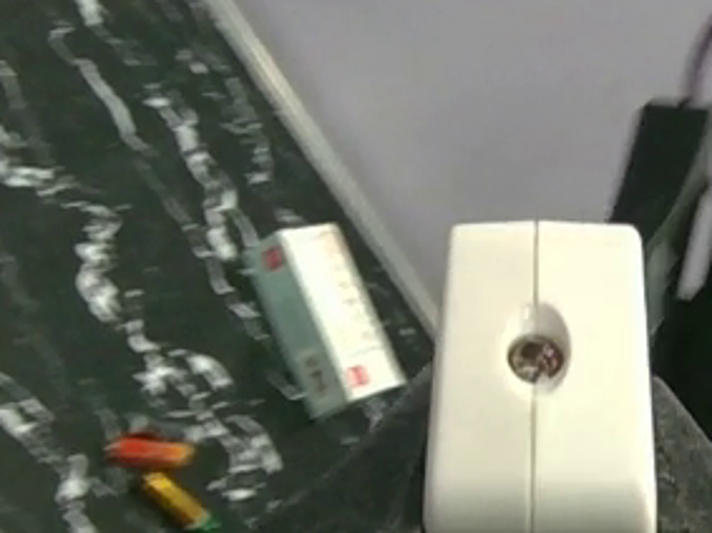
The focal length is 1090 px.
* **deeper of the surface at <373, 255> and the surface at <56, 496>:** the surface at <373, 255>
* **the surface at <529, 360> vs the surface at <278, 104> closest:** the surface at <529, 360>
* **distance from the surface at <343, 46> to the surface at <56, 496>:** 17 inches
